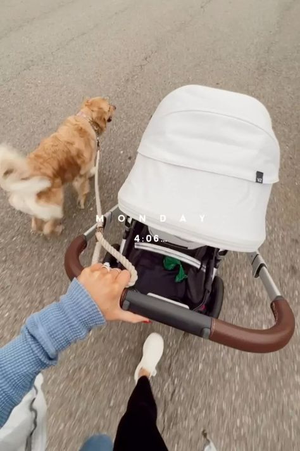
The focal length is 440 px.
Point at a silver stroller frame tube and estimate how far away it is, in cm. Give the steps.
Pixel: (263, 274)
Opposite edges: (252, 252), (276, 297)
Apparent size = sqrt((276 - 252)^2 + (297 - 252)^2) = 51 px
Physical size: about 16.2 cm
Depth = focal length * physical size / apparent size = 440 * 16.2 / 51 = 139.8 cm
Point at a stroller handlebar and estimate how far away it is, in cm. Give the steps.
Pixel: (195, 318)
Opposite edges: (64, 266), (287, 342)
Apparent size = sqrt((287 - 64)^2 + (342 - 266)^2) = 236 px
Physical size: about 57.6 cm
Depth = focal length * physical size / apparent size = 440 * 57.6 / 236 = 107.4 cm
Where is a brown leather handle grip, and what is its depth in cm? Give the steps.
Pixel: (257, 335)
Opposite edges: (212, 340), (294, 323)
Apparent size = sqrt((294 - 212)^2 + (340 - 323)^2) = 84 px
Physical size: about 20.2 cm
Depth = focal length * physical size / apparent size = 440 * 20.2 / 84 = 105.8 cm
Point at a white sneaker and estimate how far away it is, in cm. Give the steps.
Pixel: (150, 355)
Opposite edges: (136, 383), (158, 333)
Apparent size = sqrt((158 - 136)^2 + (383 - 333)^2) = 55 px
Physical size: about 18.3 cm
Depth = focal length * physical size / apparent size = 440 * 18.3 / 55 = 146.4 cm
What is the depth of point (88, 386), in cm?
144.0
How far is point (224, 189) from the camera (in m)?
1.227
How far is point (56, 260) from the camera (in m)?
1.752
